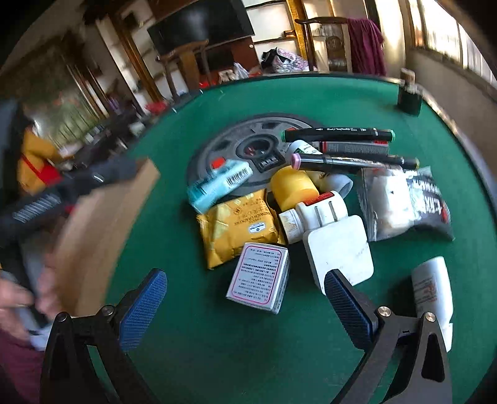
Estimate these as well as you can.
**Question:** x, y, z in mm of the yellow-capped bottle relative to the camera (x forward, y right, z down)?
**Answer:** (163, 43, -24)

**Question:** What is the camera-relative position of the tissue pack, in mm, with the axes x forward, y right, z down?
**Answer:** (208, -30, -34)

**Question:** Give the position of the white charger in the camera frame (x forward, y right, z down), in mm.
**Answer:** (123, 67, 25)

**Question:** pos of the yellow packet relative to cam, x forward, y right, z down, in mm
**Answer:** (167, -8, 11)

